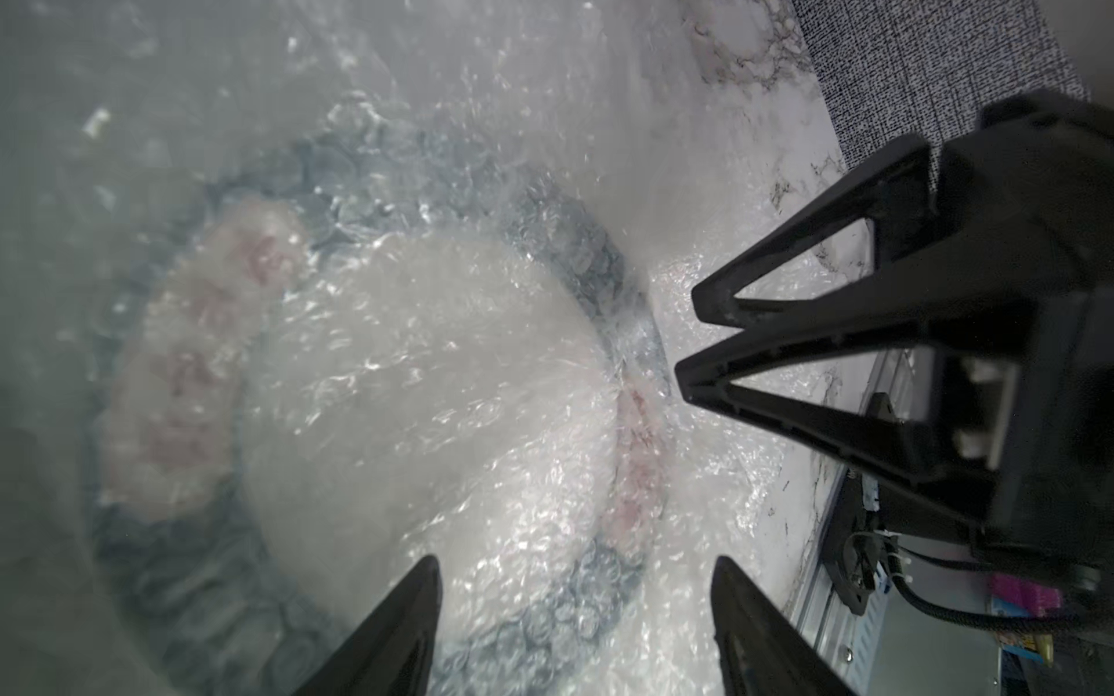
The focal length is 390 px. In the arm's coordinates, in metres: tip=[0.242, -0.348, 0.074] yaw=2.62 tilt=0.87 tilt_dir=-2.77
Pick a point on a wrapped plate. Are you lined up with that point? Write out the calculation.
Wrapped plate: at (410, 387)
Going straight down, the gripper lands at: (472, 525)
Offset right in the picture ≈ -0.025 m
Offset up in the picture ≈ 0.045 m
Picture right, in the arm's axes = (cos(yaw), sin(yaw)) = (cos(2.62), sin(2.62)) = (-0.867, 0.498)
Picture up, in the arm's axes = (-sin(yaw), cos(yaw)) = (-0.498, -0.867)
Move = offset right · picture right + offset up · picture up = -0.025 · (-0.867, 0.498) + 0.045 · (-0.498, -0.867) = (-0.001, -0.051) m
Goal = tip + move = (0.242, -0.348) + (-0.001, -0.051) = (0.241, -0.399) m
Length of the move = √((-0.001)² + (-0.051)²) = 0.051 m
Lined up (within 0.02 m)? 0.051 ≥ 0.02, so no
